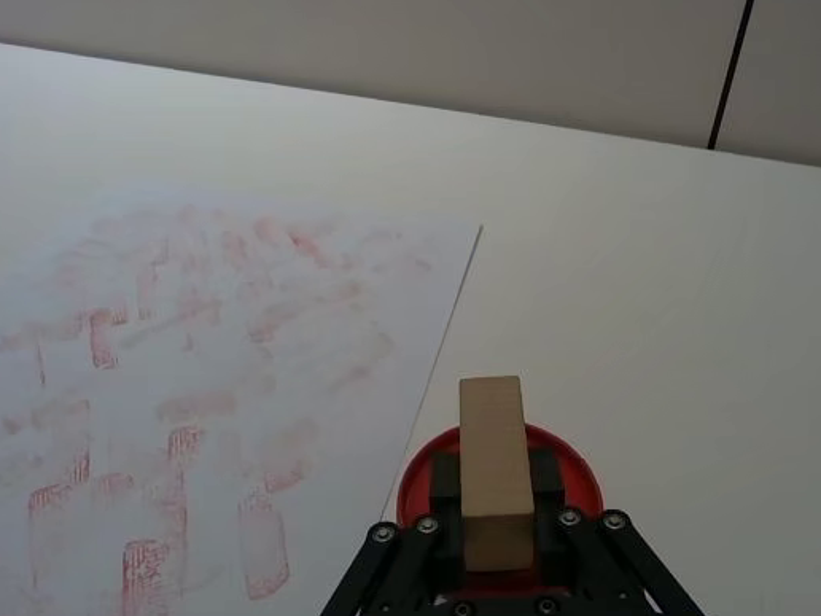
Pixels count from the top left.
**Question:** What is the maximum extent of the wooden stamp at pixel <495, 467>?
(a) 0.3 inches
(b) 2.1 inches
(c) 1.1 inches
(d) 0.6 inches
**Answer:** (b)

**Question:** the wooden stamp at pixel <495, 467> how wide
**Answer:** 0.7 inches

